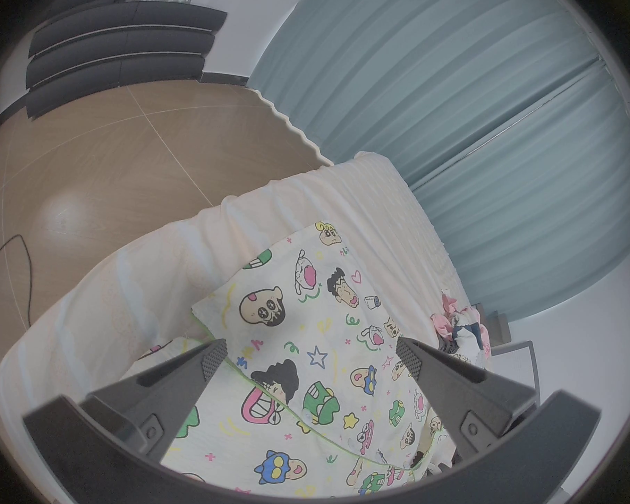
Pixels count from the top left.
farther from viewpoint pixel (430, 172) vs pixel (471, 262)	Pixel (471, 262)
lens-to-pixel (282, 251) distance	0.22 metres
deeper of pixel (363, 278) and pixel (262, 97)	Pixel (262, 97)
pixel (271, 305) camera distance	0.18 metres
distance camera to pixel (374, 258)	0.36 metres
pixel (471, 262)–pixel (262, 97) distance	2.25 metres
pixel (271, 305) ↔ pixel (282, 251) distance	0.07 metres
